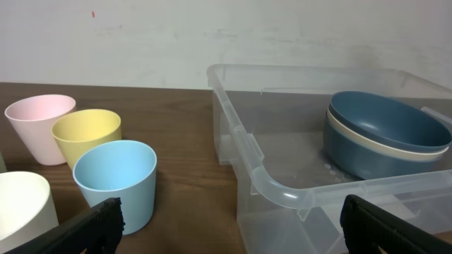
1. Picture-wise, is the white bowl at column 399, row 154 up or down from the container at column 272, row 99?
Down.
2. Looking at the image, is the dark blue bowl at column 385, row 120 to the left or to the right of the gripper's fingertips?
Right.
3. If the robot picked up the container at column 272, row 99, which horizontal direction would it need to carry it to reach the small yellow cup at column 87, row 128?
Left.
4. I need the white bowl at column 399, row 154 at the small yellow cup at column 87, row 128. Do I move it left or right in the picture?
Left.
